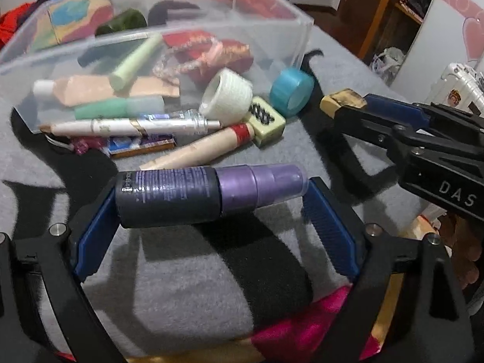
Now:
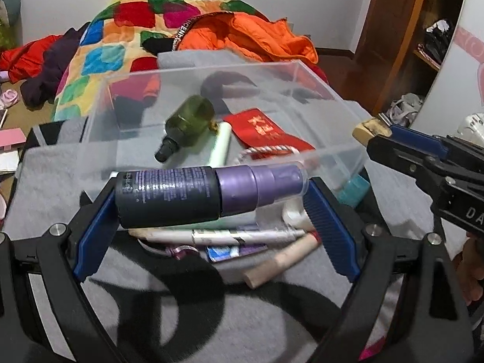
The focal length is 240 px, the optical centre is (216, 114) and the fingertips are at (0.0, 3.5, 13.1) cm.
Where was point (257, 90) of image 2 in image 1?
[203, 13]
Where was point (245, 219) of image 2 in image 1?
[152, 109]
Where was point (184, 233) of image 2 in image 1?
[84, 123]
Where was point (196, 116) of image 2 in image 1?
[125, 25]
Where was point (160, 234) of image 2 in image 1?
[62, 125]
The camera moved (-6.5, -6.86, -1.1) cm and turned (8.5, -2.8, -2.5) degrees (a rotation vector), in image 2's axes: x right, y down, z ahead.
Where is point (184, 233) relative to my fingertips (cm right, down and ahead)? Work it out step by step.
Same point in image 1: (84, 123)
Lens distortion: too large to triangulate
Depth: about 17.3 cm
Right of the camera: about -2.5 cm
Down from the camera: about 9.5 cm
Offset = (right, down, depth) - fingertips = (-2.5, 9.5, 17.3) - (0.0, 3.5, 13.1) = (-2.5, 6.0, 4.2) cm
Between the fingers? no
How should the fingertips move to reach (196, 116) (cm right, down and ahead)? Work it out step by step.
Same point in image 1: (125, 25)
Lens distortion: too large to triangulate
Depth: about 26.6 cm
Right of the camera = (x - centre x) * depth / focal length = (196 - 216) * 26.6 / 240 = -2.2 cm
Down from the camera = (y - centre y) * depth / focal length = (116 - 114) * 26.6 / 240 = 0.2 cm
Offset = (right, down, depth) - fingertips = (-2.2, 0.2, 26.6) - (0.0, 3.5, 13.1) = (-2.2, -3.3, 13.5) cm
Between the fingers? no
